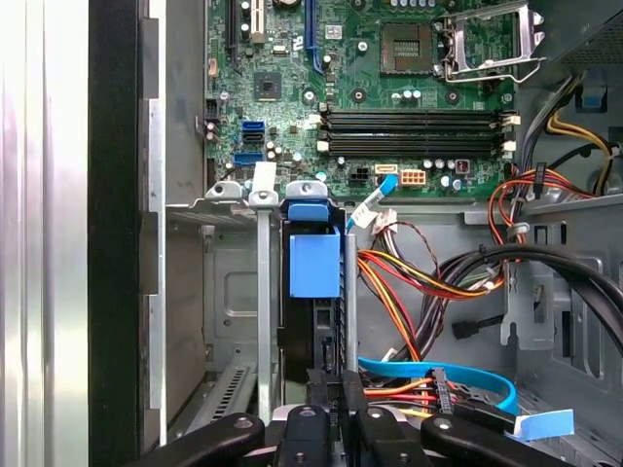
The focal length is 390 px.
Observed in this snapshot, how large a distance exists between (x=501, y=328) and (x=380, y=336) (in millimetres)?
93

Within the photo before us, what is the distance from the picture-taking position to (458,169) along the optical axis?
299 mm

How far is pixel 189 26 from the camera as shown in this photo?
10.64 inches

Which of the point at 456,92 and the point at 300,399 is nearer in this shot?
the point at 300,399

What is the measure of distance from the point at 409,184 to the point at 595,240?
123 millimetres

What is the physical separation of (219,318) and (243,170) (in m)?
0.121

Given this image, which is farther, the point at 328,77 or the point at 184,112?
the point at 328,77

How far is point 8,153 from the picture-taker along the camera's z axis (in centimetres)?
31.6

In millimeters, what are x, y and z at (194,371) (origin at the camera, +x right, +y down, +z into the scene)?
(-81, 91, 264)

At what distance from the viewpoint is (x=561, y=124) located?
26.8 centimetres

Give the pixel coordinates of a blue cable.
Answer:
[465, 374]

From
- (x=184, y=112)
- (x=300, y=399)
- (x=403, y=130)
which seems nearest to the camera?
(x=300, y=399)

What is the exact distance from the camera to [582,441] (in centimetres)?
21.6

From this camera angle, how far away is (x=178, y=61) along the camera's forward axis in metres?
0.247

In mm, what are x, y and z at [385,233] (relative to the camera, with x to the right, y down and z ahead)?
(57, -4, 296)

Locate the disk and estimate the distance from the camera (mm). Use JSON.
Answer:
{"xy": [313, 293], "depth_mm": 160}

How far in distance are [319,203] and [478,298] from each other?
0.218 metres

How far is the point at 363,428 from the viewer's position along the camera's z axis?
0.104 meters

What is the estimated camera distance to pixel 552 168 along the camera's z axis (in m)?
0.311
